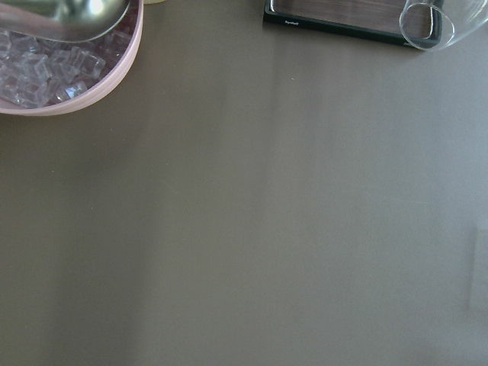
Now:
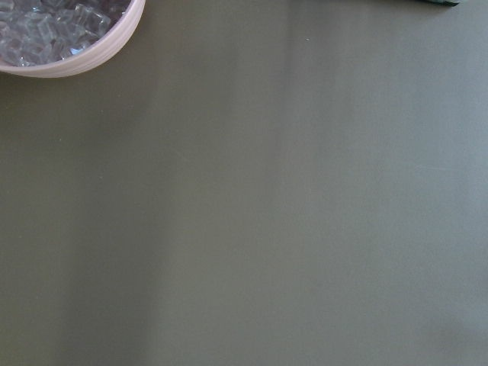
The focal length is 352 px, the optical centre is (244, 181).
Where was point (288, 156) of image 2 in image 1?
[273, 189]
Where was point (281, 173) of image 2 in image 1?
[267, 205]
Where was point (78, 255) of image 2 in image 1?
[68, 285]
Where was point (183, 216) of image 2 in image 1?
[172, 246]
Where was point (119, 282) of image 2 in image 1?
[108, 311]
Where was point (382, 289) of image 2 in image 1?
[361, 316]
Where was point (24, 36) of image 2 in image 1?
[20, 74]
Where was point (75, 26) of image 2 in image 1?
[71, 67]
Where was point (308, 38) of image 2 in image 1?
[293, 77]
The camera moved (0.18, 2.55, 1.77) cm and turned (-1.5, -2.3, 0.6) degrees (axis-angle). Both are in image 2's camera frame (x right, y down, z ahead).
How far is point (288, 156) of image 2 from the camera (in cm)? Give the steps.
Match in image 1: (273, 189)
Lens distortion: small
Without the rotation = (273, 189) rotated by (1.5, 2.3, -0.6) degrees = (287, 179)
Parallax in y = 179 − 156 = 23 px
Pixels from centre = 179 − 181 = -2 px
Depth = (focal length × move down − pixels from centre × move ahead) ÷ parallax = (352 × 2.55 − (-2) × 1.77) ÷ 23 = (897.6 − (-3.54)) ÷ 23 = 901.14 ÷ 23 = 39.2 cm
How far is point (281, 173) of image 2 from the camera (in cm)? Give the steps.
Match in image 1: (267, 205)
Lens distortion: small
Without the rotation = (267, 205) rotated by (1.5, 2.3, -0.6) degrees = (281, 196)
Parallax in y = 196 − 173 = 23 px
Pixels from centre = 196 − 181 = 15 px
Depth = (focal length × move down − pixels from centre × move ahead) ÷ parallax = (352 × 2.55 − 15 × 1.77) ÷ 23 = (897.6 − 26.55) ÷ 23 = 871.05 ÷ 23 = 37.9 cm
